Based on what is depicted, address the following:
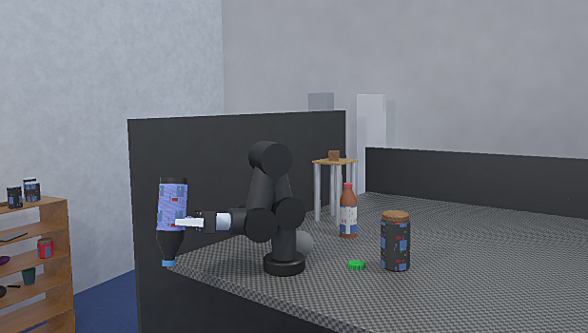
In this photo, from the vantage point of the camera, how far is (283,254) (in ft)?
3.799

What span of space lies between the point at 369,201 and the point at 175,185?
114.7 centimetres

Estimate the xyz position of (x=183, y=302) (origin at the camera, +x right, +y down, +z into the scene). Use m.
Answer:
(-0.377, 0.462, 1.516)

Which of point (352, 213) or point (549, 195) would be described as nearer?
point (352, 213)

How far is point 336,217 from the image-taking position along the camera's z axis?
160.6 centimetres

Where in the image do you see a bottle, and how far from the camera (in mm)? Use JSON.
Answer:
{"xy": [347, 212], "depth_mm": 1441}

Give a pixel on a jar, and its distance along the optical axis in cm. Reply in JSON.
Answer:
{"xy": [395, 241], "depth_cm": 114.7}

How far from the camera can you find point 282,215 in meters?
1.123

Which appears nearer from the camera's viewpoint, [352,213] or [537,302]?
[537,302]

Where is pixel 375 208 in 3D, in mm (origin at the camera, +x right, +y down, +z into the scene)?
(341, 178, 1845)

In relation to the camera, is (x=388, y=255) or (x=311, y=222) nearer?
(x=388, y=255)

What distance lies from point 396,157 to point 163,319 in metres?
1.228

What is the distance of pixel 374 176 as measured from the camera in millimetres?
2162

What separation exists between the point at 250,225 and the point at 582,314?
741 mm

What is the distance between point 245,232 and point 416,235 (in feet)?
2.146

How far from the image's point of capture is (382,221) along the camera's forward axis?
1.172 meters

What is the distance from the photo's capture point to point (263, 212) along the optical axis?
1.095 meters

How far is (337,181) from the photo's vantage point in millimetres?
1584

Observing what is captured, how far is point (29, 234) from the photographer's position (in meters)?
2.445
